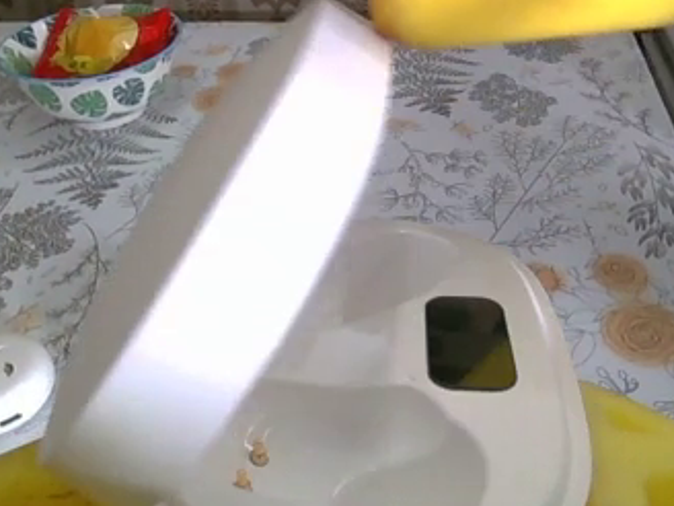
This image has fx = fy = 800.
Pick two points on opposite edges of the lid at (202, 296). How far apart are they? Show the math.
Actual span: about 4.3 cm
Edge pixels: (91, 494), (359, 19)
Span in pixels = sqrt((359 - 91)^2 + (494 - 19)^2) = 545 px
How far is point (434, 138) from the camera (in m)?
0.511
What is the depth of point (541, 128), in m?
0.518
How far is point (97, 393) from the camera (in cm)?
5.5
